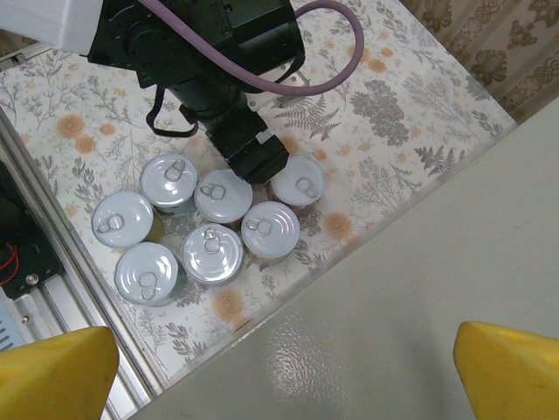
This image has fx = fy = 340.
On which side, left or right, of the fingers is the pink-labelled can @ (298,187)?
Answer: right
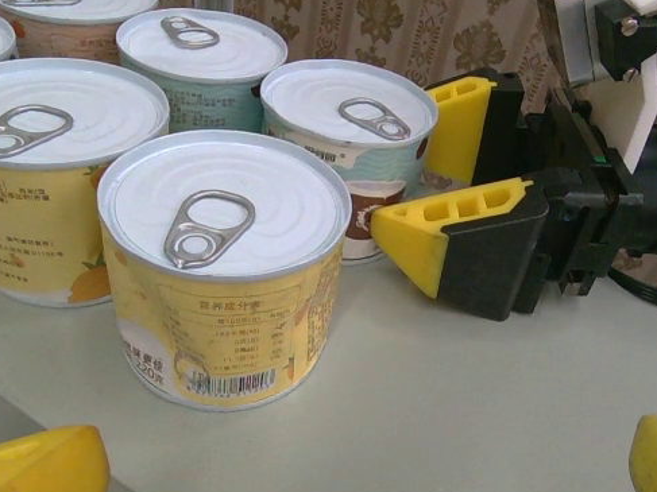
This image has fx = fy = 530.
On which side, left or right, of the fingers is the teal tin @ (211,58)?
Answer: left
